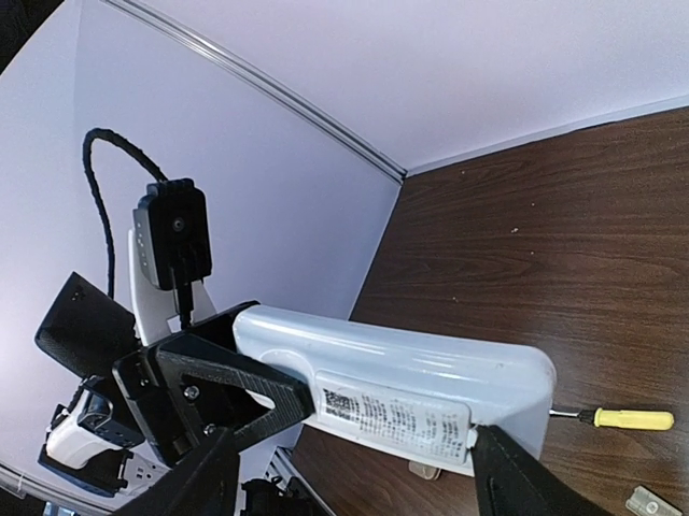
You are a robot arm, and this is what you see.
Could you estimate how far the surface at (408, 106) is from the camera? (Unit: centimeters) 66.6 cm.
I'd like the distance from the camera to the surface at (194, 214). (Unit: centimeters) 17.6 cm.
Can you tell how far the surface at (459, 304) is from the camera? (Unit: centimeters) 53.9 cm.
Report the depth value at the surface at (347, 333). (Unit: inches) 4.9 in.
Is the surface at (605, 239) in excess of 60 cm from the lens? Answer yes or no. No.
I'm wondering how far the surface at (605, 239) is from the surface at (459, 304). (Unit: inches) 9.5 in.
